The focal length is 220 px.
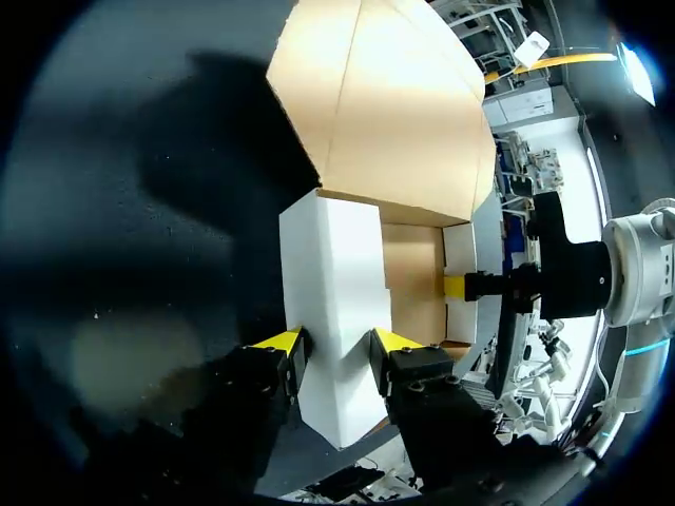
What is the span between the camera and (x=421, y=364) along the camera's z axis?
0.066 m

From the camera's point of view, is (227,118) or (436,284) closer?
(227,118)

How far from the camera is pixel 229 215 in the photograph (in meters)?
0.105

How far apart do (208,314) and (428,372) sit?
0.332 feet

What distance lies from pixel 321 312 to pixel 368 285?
2.8 cm

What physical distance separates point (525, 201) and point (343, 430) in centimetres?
452.6

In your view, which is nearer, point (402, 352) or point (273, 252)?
point (402, 352)

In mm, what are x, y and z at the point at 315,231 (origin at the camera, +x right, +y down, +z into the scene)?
(-10, -7, 98)

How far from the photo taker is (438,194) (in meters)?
0.150

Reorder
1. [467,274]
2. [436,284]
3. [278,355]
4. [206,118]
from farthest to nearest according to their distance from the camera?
[436,284]
[467,274]
[206,118]
[278,355]

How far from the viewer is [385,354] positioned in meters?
0.079

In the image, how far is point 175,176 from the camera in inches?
3.38

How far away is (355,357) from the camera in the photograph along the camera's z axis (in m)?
0.099

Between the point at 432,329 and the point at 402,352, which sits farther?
the point at 432,329

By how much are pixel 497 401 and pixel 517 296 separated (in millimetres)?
1812

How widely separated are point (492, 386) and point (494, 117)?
13.869 ft

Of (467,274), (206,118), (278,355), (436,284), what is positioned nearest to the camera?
(278,355)

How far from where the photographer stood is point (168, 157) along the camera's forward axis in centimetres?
8.3

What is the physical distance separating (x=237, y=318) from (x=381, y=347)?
2.86 inches

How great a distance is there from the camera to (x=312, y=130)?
0.081 m

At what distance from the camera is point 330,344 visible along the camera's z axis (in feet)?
0.309

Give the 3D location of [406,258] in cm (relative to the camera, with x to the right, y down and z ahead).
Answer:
(5.8, 1.0, 18.7)

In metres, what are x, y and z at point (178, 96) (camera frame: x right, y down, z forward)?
(-0.094, -0.088, 0.081)
